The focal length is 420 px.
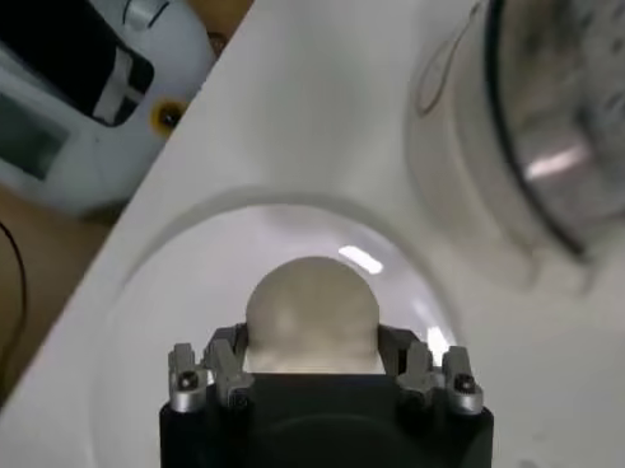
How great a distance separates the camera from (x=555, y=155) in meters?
0.276

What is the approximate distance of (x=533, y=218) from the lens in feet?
0.886

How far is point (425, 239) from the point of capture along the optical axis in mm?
413

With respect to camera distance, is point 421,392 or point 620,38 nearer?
point 421,392

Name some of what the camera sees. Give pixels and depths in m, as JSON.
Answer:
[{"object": "steamer", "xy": [606, 116], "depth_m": 0.284}, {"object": "plate", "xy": [154, 368], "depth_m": 0.349}]

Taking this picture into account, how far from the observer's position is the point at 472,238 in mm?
390

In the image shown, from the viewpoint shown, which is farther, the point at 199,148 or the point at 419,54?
the point at 419,54

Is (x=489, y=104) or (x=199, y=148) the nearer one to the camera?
(x=489, y=104)

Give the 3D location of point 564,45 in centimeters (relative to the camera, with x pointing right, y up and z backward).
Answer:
(16.5, 12.4, -28.1)

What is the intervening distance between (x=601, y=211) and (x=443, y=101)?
0.139 meters

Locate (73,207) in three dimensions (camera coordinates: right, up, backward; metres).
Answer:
(-0.520, 0.057, -0.876)

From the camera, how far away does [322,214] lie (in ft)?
1.207

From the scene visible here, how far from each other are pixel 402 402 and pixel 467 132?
0.692 feet

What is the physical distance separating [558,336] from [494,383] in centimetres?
8.4

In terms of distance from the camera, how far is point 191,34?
0.917m

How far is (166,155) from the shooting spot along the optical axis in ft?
1.236

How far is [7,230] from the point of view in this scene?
3.223 ft

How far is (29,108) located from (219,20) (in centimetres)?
51.5
